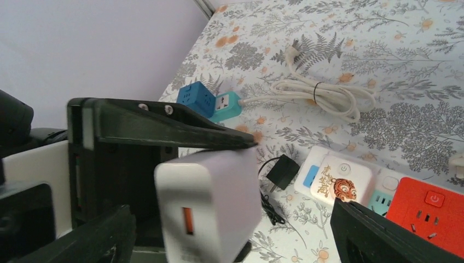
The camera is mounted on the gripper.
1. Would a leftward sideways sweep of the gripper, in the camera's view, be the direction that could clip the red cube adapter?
No.
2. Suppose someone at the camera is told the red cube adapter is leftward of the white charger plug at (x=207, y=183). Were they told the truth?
No.
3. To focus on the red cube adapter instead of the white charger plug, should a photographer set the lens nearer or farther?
Farther.
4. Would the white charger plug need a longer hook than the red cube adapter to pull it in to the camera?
No.
